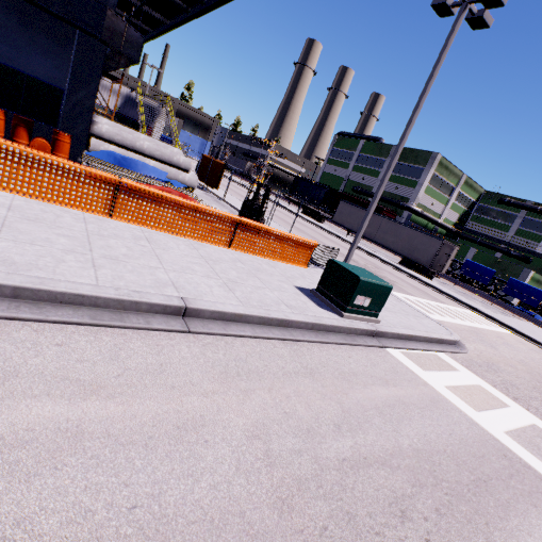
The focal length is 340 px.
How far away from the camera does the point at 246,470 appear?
326 centimetres

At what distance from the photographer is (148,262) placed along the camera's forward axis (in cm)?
694

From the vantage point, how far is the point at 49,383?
348 cm

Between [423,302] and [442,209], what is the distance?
4367cm

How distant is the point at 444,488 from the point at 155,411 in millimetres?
3670

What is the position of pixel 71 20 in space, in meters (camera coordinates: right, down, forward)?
(-6.49, -8.18, 12.43)

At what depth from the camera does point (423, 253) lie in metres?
30.0

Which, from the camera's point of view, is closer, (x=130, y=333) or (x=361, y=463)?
(x=361, y=463)

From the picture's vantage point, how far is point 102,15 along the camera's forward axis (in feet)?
41.8

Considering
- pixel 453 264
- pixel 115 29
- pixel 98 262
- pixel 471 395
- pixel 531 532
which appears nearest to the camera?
pixel 531 532

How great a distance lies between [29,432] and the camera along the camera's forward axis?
9.53ft

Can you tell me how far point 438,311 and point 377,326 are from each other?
953cm

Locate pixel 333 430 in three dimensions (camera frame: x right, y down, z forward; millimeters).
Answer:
(846, 2133, 4333)

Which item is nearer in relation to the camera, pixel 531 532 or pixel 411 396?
pixel 531 532

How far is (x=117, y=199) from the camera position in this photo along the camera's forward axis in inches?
346

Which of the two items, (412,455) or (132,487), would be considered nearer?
(132,487)

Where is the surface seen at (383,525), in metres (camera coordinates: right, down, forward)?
(1.14, 2.55, 3.16)

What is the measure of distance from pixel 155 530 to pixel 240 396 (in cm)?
195

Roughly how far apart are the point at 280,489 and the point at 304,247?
9.37 m

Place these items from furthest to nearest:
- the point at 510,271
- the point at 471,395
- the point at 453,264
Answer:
the point at 453,264, the point at 510,271, the point at 471,395

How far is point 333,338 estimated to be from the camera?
7346mm

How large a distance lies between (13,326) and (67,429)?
176cm

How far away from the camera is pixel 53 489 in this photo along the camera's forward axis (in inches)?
99.6
